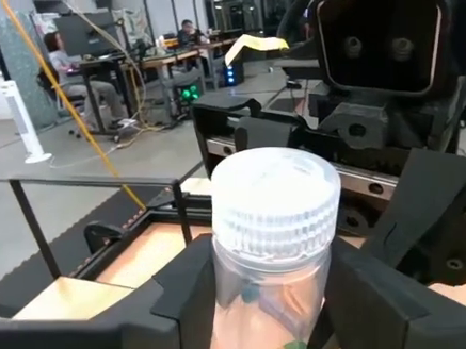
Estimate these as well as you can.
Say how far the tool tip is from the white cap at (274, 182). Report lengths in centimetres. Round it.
3 cm
